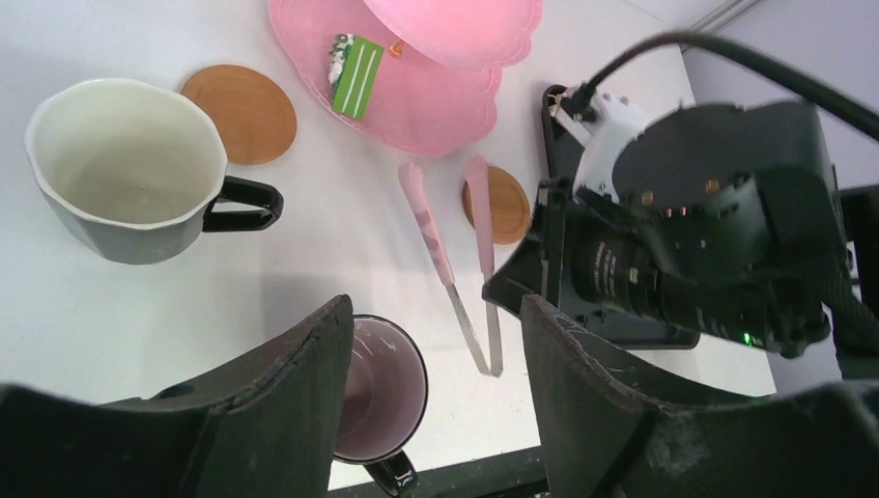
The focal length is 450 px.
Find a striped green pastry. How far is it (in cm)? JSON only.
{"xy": [356, 52], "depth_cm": 39.5}
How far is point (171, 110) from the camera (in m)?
0.248
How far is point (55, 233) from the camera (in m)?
0.287
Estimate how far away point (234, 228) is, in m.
0.291
